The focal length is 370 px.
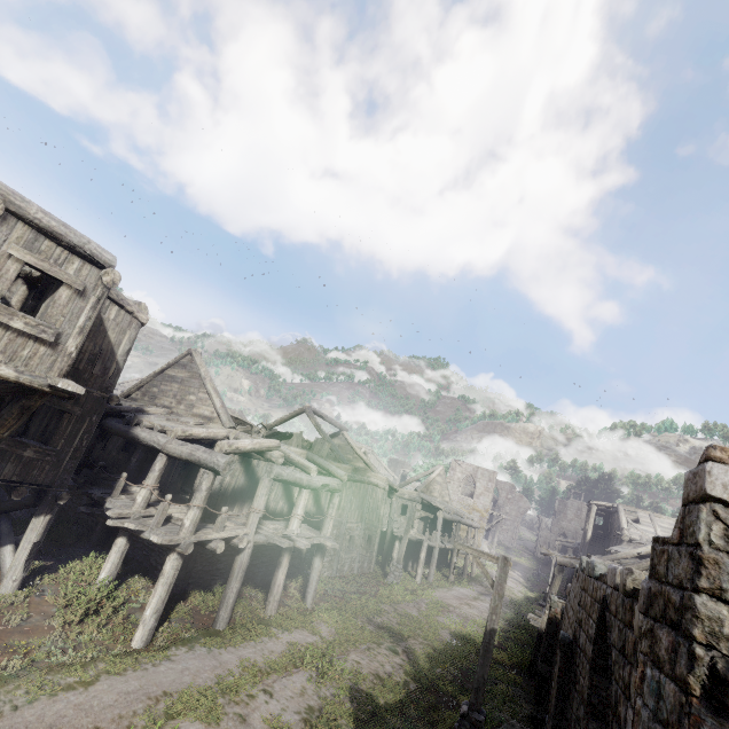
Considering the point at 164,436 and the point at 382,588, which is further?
the point at 382,588

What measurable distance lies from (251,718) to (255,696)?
2.45 ft

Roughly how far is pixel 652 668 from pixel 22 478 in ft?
42.4

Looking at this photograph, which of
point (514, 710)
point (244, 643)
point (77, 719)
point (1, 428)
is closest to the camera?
point (77, 719)

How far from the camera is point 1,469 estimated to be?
8998 mm

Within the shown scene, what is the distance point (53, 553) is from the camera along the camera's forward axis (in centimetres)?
1212

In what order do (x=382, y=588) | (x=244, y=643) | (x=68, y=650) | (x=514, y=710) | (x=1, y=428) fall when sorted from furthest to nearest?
(x=382, y=588), (x=514, y=710), (x=244, y=643), (x=68, y=650), (x=1, y=428)

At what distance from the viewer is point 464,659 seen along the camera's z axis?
1470 centimetres

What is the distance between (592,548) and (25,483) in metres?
48.0

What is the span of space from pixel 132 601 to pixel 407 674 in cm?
892

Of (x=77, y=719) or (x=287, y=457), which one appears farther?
(x=287, y=457)

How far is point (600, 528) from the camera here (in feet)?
137

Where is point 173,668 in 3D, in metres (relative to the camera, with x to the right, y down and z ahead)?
(-4.40, 7.03, 8.43)

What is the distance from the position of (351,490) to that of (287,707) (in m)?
12.9

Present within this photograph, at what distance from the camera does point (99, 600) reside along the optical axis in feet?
31.2

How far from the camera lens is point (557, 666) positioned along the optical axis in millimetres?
9836

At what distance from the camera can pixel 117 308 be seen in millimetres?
10875

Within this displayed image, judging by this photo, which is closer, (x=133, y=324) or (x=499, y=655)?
(x=133, y=324)

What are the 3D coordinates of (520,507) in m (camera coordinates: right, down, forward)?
(28.42, 26.09, 66.64)

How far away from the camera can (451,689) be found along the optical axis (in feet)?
39.6

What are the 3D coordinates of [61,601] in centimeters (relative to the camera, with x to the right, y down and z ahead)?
(-795, 622, 959)

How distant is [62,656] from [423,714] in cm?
916

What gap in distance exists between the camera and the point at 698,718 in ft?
8.77
